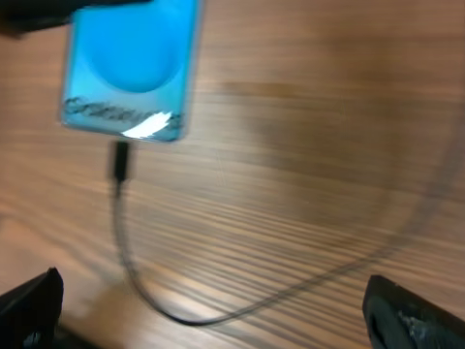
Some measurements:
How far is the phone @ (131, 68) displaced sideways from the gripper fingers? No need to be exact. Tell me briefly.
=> Estimate: 0.05 m left.
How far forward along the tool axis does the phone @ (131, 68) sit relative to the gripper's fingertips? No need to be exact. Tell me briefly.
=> 0.11 m along the approach axis.
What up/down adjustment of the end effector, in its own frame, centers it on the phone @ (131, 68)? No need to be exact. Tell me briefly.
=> Target offset 0.05 m up.
